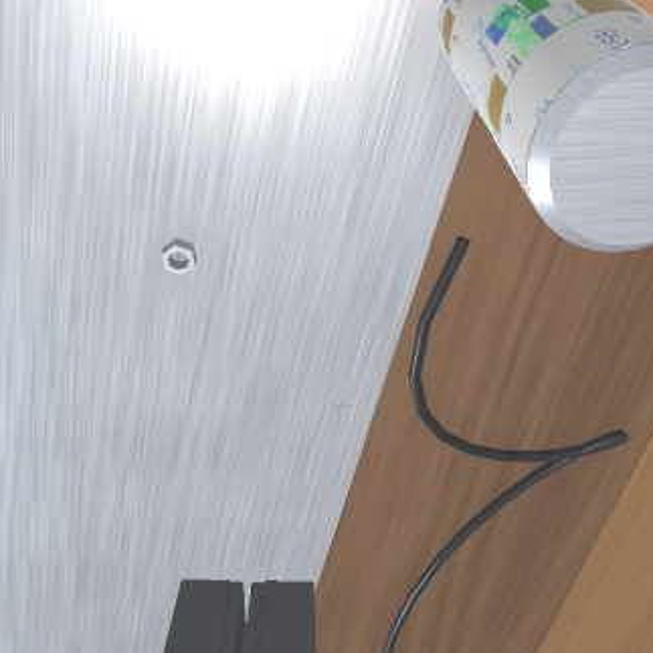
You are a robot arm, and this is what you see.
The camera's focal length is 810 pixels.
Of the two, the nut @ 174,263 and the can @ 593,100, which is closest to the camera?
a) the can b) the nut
a
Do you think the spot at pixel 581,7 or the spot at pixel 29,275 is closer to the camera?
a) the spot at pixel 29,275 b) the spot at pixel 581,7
b
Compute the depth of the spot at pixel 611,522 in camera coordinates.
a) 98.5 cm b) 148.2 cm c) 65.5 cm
b
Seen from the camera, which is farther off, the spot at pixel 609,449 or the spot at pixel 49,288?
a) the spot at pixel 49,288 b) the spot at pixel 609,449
b
